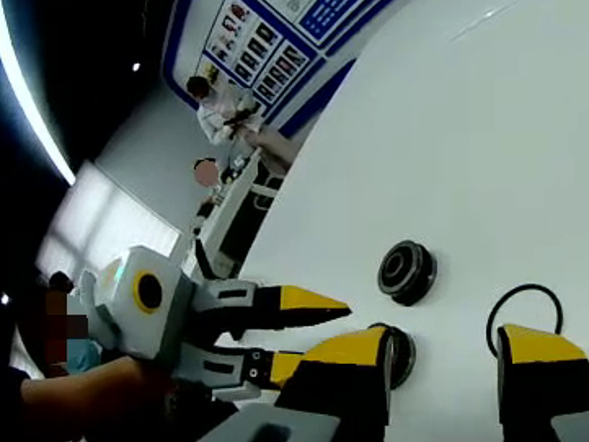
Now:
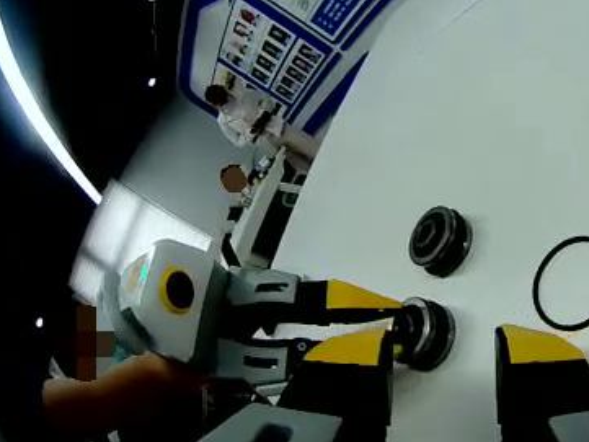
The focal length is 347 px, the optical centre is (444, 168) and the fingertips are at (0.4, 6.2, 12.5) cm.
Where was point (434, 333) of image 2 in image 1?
[396, 357]
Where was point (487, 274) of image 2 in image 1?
[449, 306]
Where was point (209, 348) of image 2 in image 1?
[174, 347]
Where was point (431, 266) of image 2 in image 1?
[398, 296]
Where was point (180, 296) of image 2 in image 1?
[150, 296]
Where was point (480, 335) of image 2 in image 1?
[440, 360]
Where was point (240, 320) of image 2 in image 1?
[204, 326]
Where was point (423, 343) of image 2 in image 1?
[387, 365]
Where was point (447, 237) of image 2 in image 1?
[414, 270]
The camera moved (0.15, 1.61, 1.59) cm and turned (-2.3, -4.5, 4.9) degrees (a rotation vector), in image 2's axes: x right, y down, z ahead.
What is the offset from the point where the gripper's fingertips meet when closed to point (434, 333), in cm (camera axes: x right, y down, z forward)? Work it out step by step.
Same point in image 1: (396, 357)
Lens distortion: too large to triangulate
Depth by eye ≈ 17.0 cm
Right of the camera ≈ -0.5 cm
Down from the camera ≈ 8.8 cm
Offset = (right, down, depth) - fingertips = (-0.5, 8.8, 17.0) - (0.4, 6.2, 12.5) = (-0.9, 2.6, 4.5) cm
Would closing now pinch that exact spot? no
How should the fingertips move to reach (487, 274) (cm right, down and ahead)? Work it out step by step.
Same point in image 1: (449, 306)
Lens distortion: too large to triangulate
Depth by eye ≈ 18.5 cm
Right of the camera ≈ 2.4 cm
Down from the camera ≈ 5.9 cm
Offset = (right, down, depth) - fingertips = (2.4, 5.9, 18.5) - (0.4, 6.2, 12.5) = (2.0, -0.3, 6.0) cm
Would closing now pinch that exact spot? no
